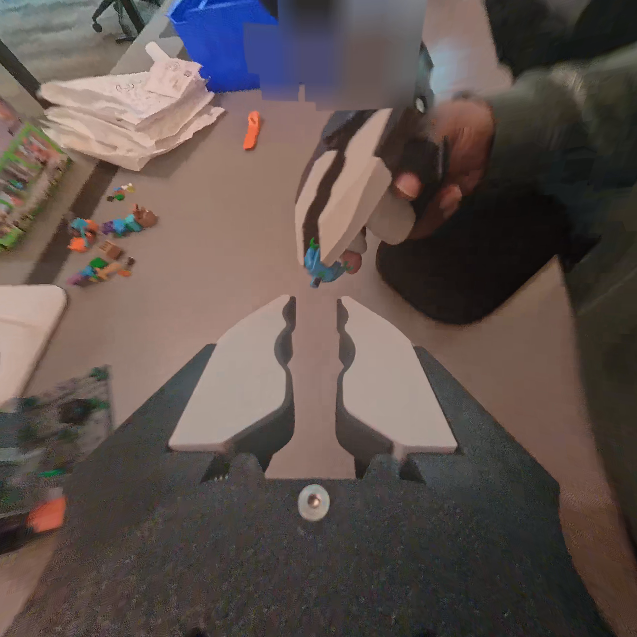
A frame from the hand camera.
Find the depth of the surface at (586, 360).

0.208 metres

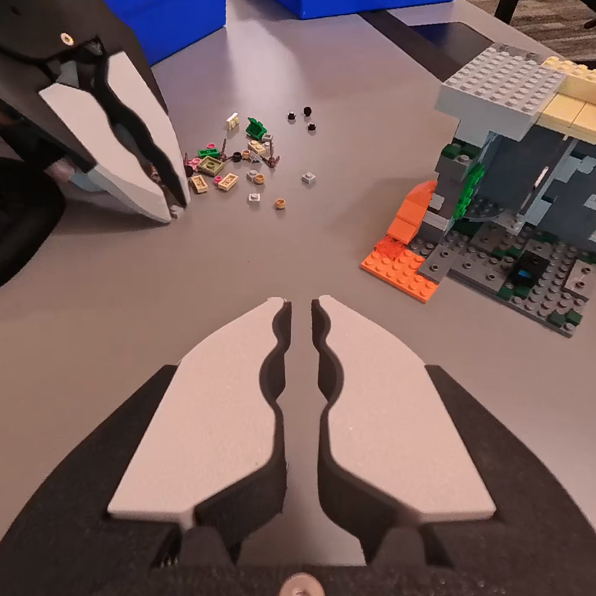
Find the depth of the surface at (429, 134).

0.370 metres

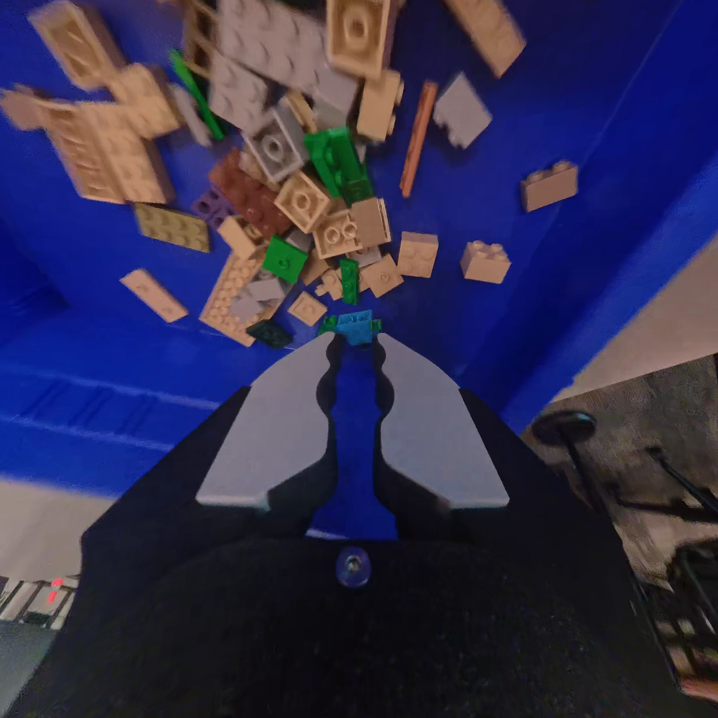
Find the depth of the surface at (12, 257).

0.158 metres

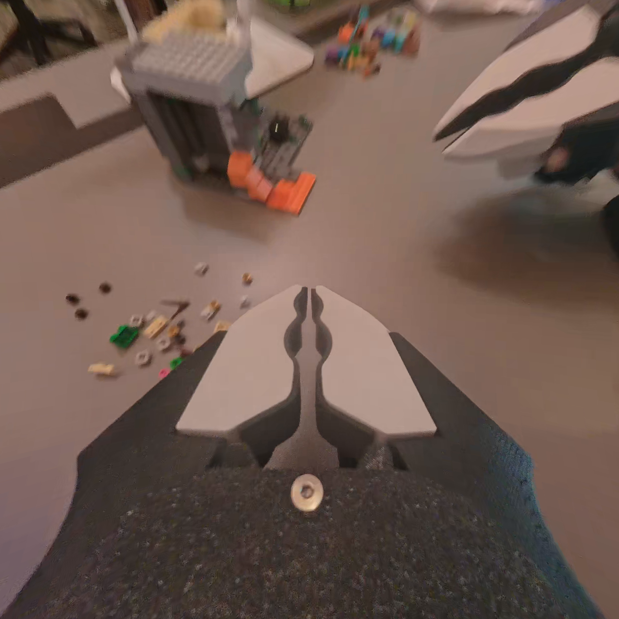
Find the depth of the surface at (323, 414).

0.071 metres

